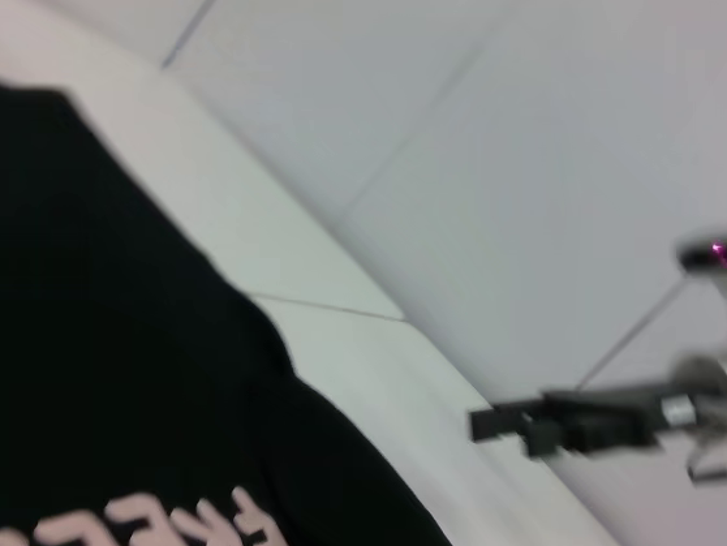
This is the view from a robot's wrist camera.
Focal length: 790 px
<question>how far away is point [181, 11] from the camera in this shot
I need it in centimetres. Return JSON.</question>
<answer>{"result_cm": 111.7}</answer>
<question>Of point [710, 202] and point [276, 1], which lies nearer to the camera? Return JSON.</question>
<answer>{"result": "point [710, 202]"}</answer>
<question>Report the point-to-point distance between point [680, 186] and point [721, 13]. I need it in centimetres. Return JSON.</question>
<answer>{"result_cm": 18.4}</answer>
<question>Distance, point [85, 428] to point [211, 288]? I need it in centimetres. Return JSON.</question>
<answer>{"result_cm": 24.9}</answer>
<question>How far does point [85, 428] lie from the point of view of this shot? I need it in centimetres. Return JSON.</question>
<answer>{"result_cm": 37.4}</answer>
